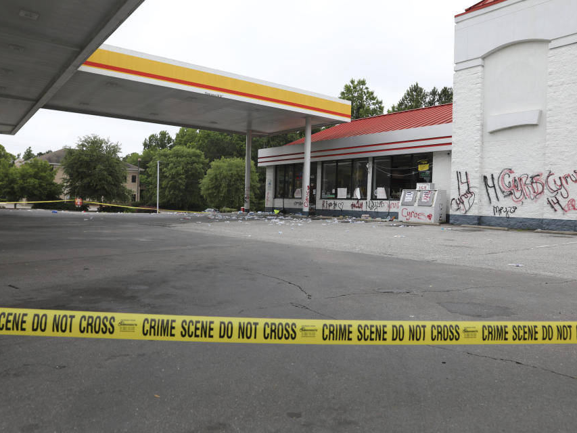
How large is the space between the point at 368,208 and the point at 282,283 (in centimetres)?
2053

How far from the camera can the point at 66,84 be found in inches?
796

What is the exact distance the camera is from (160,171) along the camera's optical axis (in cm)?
6236

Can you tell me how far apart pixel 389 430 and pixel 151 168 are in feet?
221

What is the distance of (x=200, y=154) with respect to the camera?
6334 centimetres

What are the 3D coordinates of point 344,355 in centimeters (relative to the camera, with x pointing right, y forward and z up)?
(46, 338, -113)

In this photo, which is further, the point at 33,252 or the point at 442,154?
the point at 442,154

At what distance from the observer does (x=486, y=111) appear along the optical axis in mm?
19312

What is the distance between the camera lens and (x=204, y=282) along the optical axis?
5941 mm

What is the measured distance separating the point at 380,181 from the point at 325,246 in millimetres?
15488

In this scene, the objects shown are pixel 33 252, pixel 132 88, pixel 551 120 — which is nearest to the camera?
pixel 33 252

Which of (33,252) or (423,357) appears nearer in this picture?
(423,357)

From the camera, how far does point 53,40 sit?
534 inches

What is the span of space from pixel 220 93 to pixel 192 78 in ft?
5.42

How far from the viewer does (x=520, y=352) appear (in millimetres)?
3451

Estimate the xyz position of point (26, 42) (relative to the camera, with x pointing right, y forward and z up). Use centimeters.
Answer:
(-862, 1389, 574)

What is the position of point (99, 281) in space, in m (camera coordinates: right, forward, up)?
(-2.66, 5.90, -0.91)

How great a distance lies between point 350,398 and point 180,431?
1053 mm

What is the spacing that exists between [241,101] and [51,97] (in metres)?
9.62

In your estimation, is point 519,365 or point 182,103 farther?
point 182,103

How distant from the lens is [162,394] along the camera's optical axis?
2649mm

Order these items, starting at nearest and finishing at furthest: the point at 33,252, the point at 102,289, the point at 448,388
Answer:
1. the point at 448,388
2. the point at 102,289
3. the point at 33,252

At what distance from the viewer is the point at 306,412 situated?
247 centimetres
